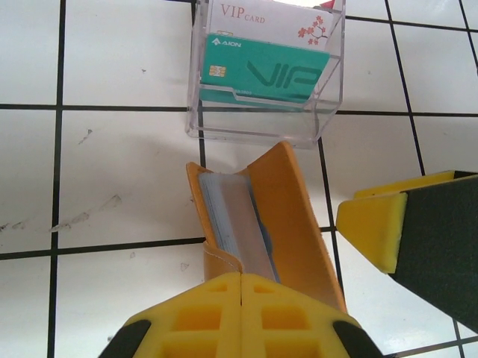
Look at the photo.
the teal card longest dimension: 8.4 centimetres
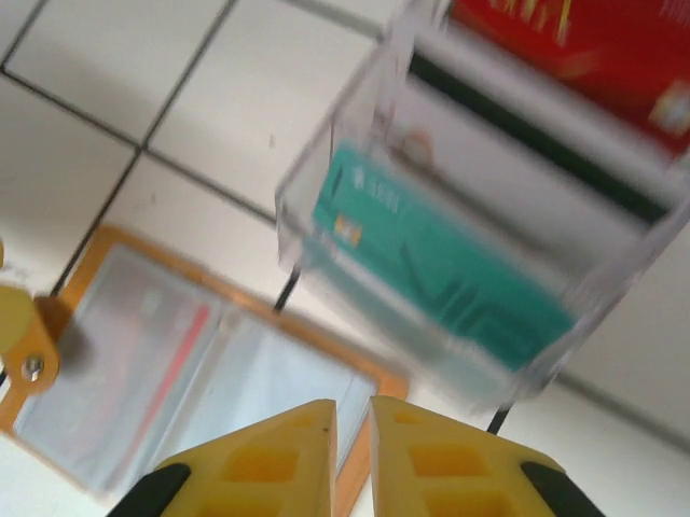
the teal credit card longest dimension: 9.0 centimetres
